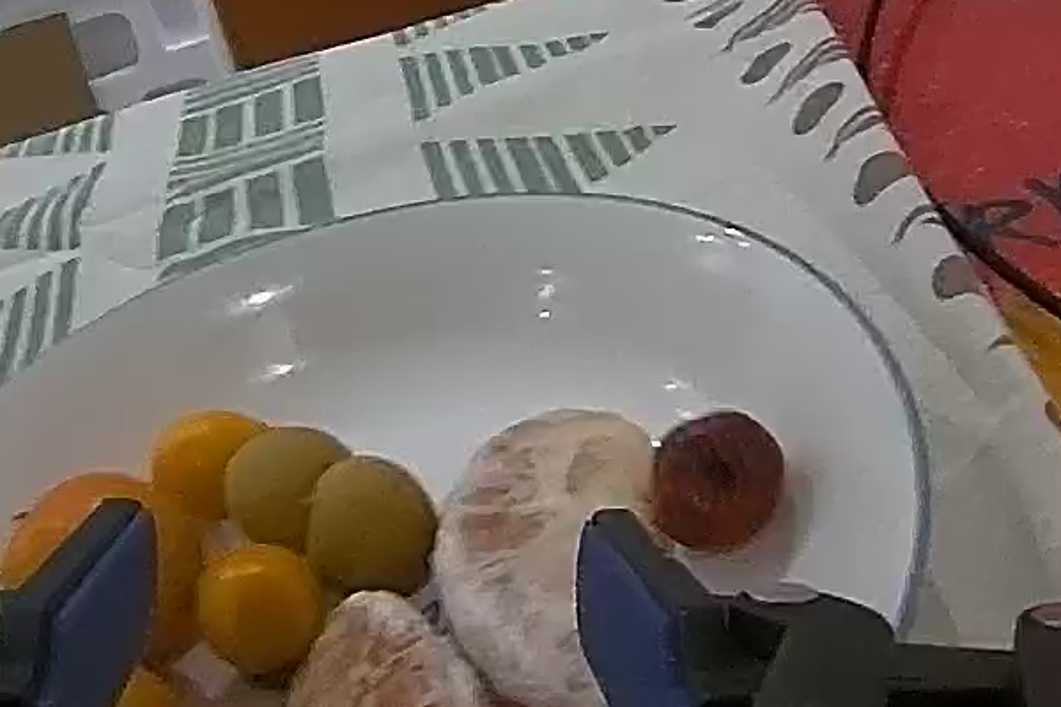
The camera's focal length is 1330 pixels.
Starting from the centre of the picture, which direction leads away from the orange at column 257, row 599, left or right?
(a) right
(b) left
(a)
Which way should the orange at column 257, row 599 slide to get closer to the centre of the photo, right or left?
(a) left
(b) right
(b)
